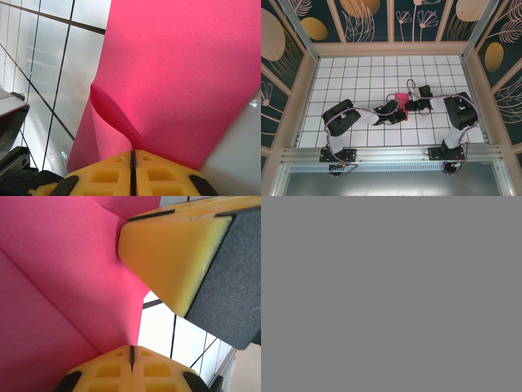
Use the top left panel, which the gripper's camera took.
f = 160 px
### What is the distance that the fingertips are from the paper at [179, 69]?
5.6 cm.

